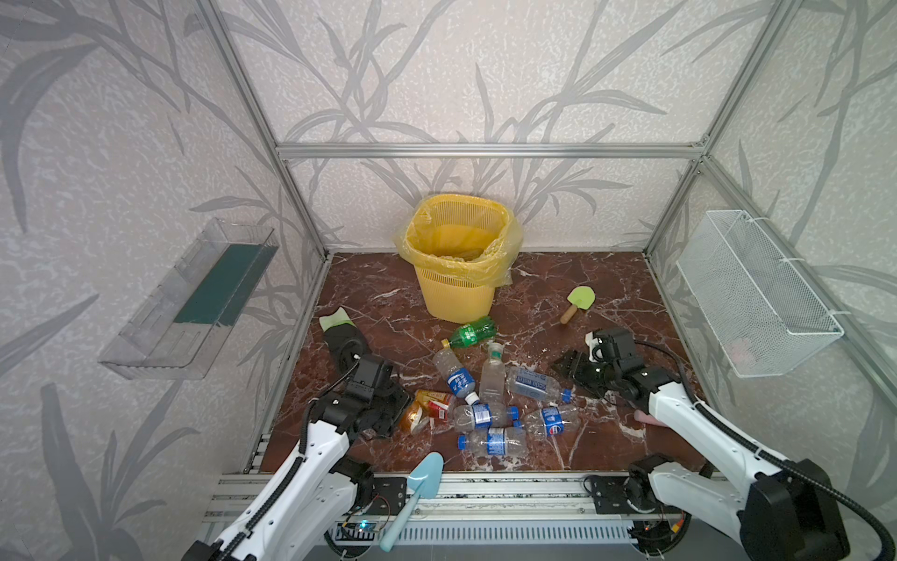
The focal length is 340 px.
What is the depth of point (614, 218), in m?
1.199
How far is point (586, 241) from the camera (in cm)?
127.6
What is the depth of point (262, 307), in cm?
94.1
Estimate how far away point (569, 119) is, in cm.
93.3
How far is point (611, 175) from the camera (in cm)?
106.5
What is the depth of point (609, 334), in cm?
67.3
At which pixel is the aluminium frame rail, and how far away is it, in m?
(285, 151), 0.961 m
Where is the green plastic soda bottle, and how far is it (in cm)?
(485, 328), 97.3 cm
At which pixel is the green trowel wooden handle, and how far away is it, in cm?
(583, 297), 110.7 cm
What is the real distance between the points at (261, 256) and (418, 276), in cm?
36.8
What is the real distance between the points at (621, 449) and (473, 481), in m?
0.356
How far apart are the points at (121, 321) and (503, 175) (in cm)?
92.4
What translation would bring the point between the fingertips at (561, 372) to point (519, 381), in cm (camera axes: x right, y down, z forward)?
-10.3, 2.5, 1.0
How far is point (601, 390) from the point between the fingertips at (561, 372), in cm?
14.4
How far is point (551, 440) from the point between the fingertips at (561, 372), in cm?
16.1
